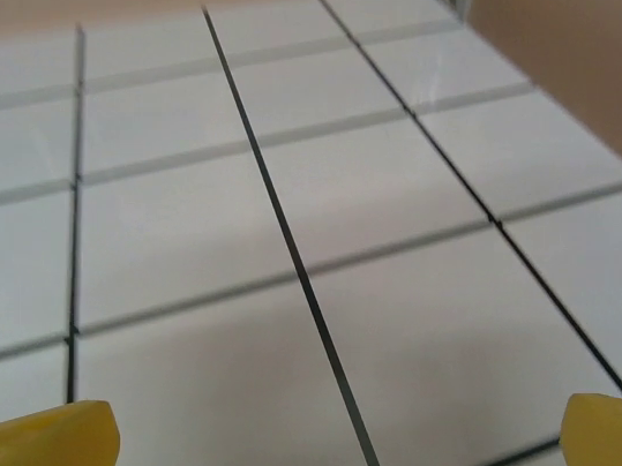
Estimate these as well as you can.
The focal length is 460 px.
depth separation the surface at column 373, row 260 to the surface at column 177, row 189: 0.037m
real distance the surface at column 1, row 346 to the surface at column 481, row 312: 0.201m
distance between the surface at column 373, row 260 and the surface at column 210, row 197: 0.094m
